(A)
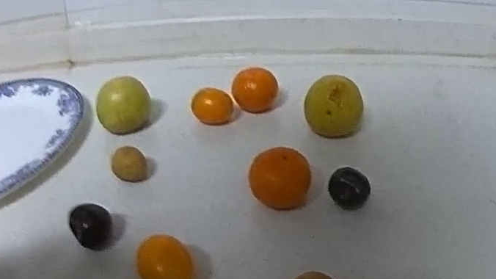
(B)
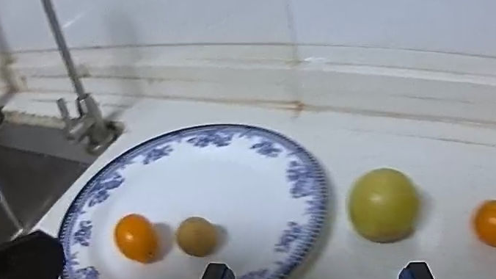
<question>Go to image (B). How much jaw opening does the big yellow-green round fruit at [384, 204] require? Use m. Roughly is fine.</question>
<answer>0.05 m, roughly.</answer>
